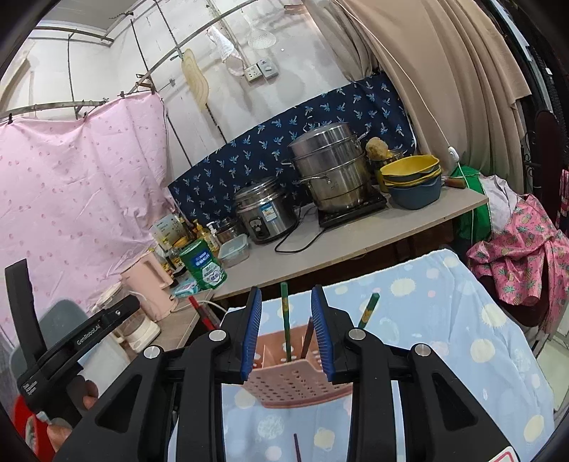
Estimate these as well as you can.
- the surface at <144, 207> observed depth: 103.8 cm
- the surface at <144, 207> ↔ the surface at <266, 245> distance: 73.0 cm
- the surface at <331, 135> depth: 70.7 cm
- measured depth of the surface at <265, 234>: 97.1 cm
